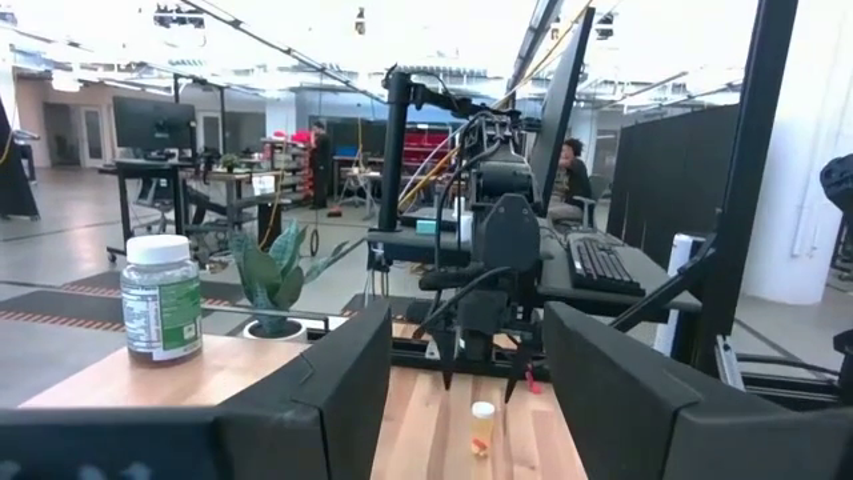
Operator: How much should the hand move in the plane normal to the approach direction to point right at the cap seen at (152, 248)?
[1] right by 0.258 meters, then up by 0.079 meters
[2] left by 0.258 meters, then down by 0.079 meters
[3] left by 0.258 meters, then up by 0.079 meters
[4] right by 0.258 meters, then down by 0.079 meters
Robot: [2]
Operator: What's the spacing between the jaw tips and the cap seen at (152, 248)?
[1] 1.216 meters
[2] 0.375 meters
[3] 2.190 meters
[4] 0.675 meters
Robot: [2]
